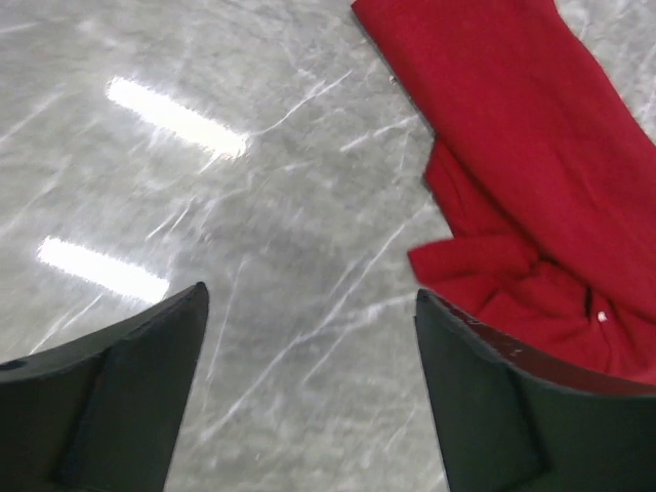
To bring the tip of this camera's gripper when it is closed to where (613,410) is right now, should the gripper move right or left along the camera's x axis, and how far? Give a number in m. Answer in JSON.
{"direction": "right", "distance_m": 0.039}

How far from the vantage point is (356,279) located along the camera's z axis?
1.046ft

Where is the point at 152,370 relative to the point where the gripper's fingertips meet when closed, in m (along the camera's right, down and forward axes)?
(-0.039, 0.014, -0.047)

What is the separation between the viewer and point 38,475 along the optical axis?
67 mm

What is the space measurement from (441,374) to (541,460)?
53 mm

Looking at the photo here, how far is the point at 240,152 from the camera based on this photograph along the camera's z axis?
11.02 inches

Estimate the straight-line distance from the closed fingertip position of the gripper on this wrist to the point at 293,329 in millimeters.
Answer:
170

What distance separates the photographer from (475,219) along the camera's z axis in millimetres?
330

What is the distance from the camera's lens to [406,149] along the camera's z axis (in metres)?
0.312

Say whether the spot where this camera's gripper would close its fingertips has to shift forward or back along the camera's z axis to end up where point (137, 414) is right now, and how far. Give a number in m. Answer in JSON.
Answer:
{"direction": "back", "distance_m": 0.055}

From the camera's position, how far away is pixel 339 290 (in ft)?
1.040

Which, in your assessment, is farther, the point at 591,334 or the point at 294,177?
the point at 591,334

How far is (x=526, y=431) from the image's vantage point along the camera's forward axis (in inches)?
2.60

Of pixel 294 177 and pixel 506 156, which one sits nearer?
pixel 294 177

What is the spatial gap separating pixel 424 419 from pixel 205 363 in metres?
0.201

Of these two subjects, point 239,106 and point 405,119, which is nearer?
point 239,106

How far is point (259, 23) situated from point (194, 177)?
0.374ft

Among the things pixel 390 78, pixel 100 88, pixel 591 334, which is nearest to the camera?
pixel 100 88

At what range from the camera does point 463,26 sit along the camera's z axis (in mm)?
301

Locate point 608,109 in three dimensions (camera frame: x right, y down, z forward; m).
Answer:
(0.231, -0.114, 0.325)

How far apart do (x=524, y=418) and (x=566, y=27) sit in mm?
347

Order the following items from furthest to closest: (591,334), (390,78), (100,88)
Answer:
(591,334)
(390,78)
(100,88)

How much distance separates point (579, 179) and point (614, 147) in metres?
0.039

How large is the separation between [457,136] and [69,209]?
27.9 cm

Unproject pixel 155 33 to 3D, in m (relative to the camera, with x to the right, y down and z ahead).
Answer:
(-0.110, -0.138, 0.254)

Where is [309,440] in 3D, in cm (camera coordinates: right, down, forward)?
(-1.5, 15.9, 33.1)

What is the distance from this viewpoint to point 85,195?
25.9cm
